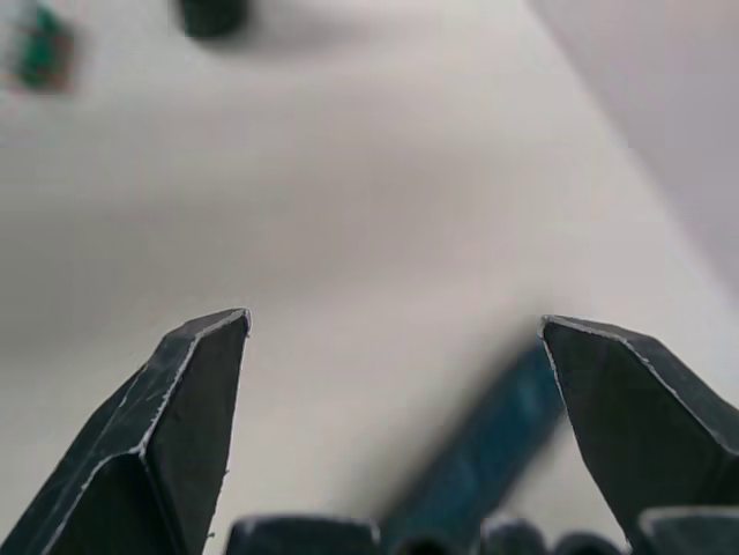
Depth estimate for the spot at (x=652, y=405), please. Looks like 6.8 cm.
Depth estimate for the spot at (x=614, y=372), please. Looks like 7.7 cm.
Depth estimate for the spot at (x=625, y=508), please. Looks like 7.2 cm.
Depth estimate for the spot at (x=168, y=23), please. Looks like 26.7 cm.
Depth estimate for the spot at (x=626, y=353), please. Looks like 7.5 cm.
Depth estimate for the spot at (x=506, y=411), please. Looks like 19.9 cm.
